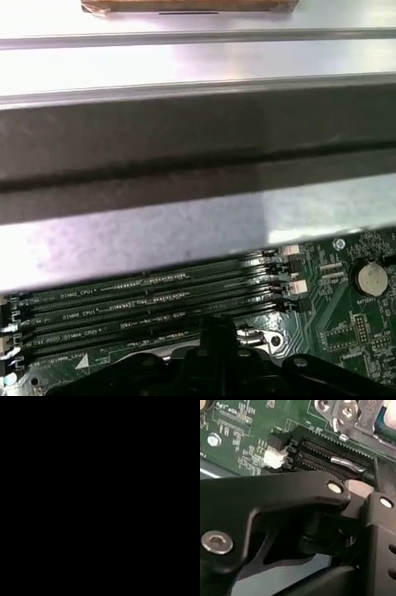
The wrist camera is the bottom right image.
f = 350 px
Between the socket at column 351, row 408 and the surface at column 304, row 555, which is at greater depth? the socket at column 351, row 408
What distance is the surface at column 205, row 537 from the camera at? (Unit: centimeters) 7.4 cm
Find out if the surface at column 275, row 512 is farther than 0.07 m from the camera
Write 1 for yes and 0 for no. 1
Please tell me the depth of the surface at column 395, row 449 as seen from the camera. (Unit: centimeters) 15.8 cm
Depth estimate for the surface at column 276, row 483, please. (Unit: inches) 4.0 in
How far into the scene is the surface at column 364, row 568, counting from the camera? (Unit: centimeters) 8.1 cm
